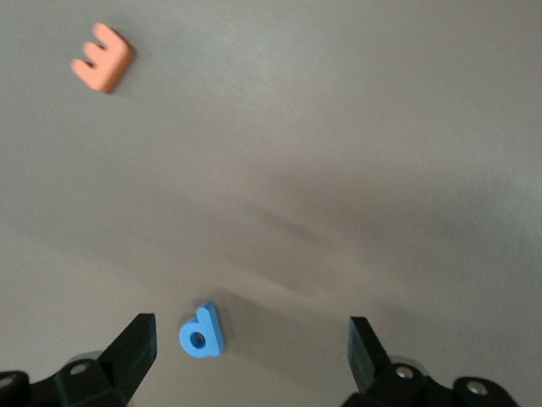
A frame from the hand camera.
| distance camera to the blue letter at 200,335 (mm) | 210 |
| finger alignment to the blue letter at 200,335 (mm; use signs: + is right and up) | (-37, -24) |
